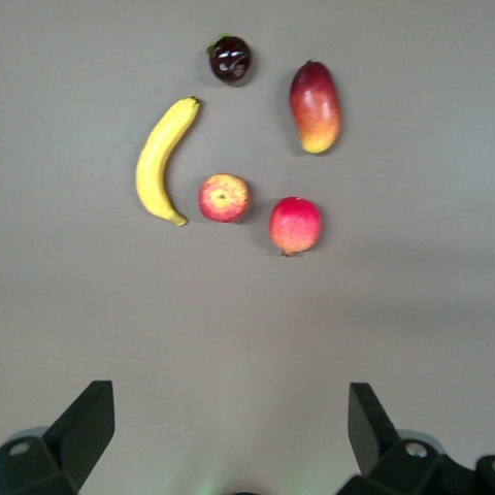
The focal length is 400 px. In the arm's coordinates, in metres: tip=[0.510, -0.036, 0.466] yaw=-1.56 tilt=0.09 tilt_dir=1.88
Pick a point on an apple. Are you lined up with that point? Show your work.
Apple: pixel (224, 196)
Where the gripper would land: (276, 256)
Offset right in the picture ≈ -0.069 m
Offset up in the picture ≈ 0.095 m
Picture right, in the arm's axes = (cos(yaw), sin(yaw)) = (cos(-1.56), sin(-1.56)) = (0.011, -1.000)
Picture up, in the arm's axes = (-sin(yaw), cos(yaw)) = (1.000, 0.011)
Move = offset right × picture right + offset up × picture up = -0.069 × (0.011, -1.000) + 0.095 × (1.000, 0.011) = (0.094, 0.070) m
New position = tip + move = (0.510, -0.036) + (0.094, 0.070) = (0.604, 0.034) m
Length of the move = √(0.094² + 0.070²) = 0.117 m
Lined up (within 0.02 m)? 0.117 ≥ 0.02, so no
